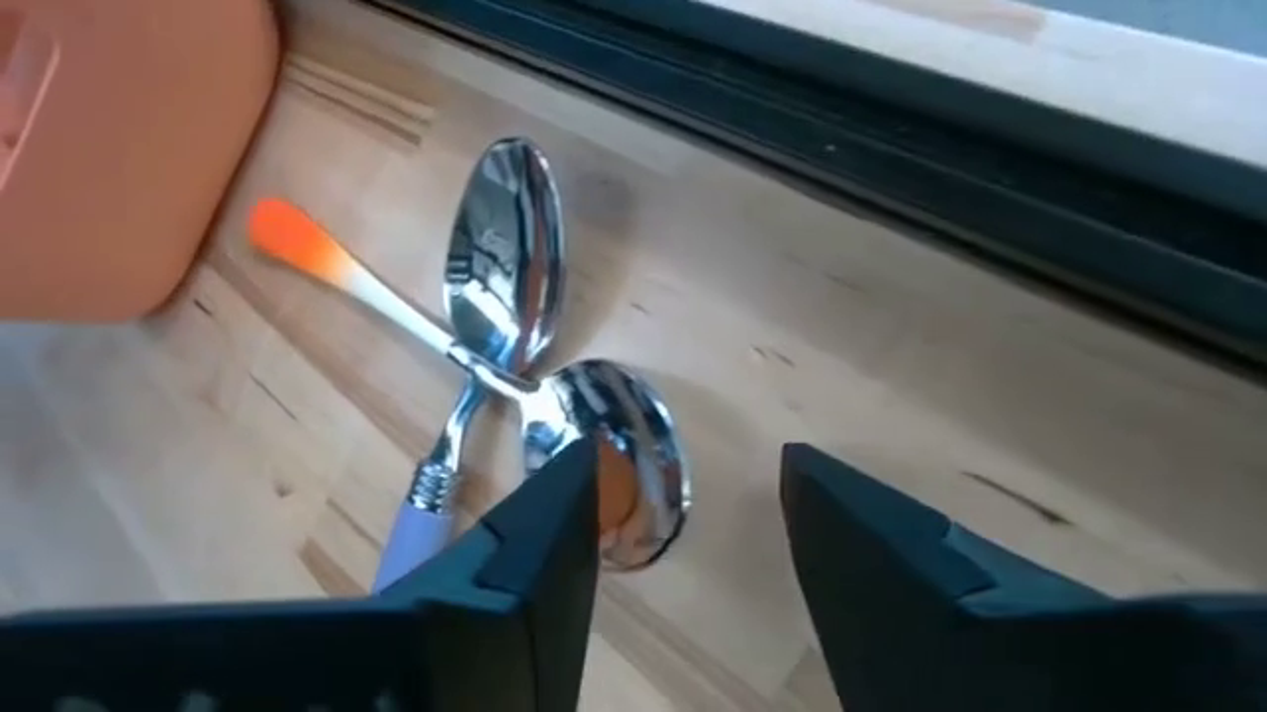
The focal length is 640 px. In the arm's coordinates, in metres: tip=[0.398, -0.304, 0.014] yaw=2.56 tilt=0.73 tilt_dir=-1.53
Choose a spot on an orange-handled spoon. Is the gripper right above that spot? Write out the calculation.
Orange-handled spoon: pixel (377, 297)
Where the gripper would land: (738, 468)
Offset right in the image: about -0.097 m
Offset up in the image: about 0.046 m
Image right, in the arm's axes = (cos(yaw), sin(yaw)) = (cos(2.56), sin(2.56)) = (-0.836, 0.549)
Image up, in the arm's axes = (-sin(yaw), cos(yaw)) = (-0.549, -0.836)
Move = offset right * image right + offset up * image up = -0.097 * (-0.836, 0.549) + 0.046 * (-0.549, -0.836) = (0.056, -0.092) m
New position = tip + move = (0.398, -0.304) + (0.056, -0.092) = (0.454, -0.396) m
Distance to move = sqrt(0.056^2 + (-0.092)^2) = 0.108 m
Lined up (within 0.02 m)? 0.108 >= 0.02, so no
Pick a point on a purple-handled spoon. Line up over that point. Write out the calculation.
Purple-handled spoon: pixel (495, 236)
Where the gripper would land: (738, 468)
Offset right in the image: about -0.047 m
Offset up in the image: about 0.050 m
Image right, in the arm's axes = (cos(yaw), sin(yaw)) = (cos(2.56), sin(2.56)) = (-0.836, 0.549)
Image up, in the arm's axes = (-sin(yaw), cos(yaw)) = (-0.549, -0.836)
Move = offset right * image right + offset up * image up = -0.047 * (-0.836, 0.549) + 0.050 * (-0.549, -0.836) = (0.012, -0.068) m
New position = tip + move = (0.398, -0.304) + (0.012, -0.068) = (0.410, -0.372) m
Distance to move = sqrt(0.012^2 + (-0.068)^2) = 0.069 m
Lined up already (within 0.02 m)? 0.069 >= 0.02, so no
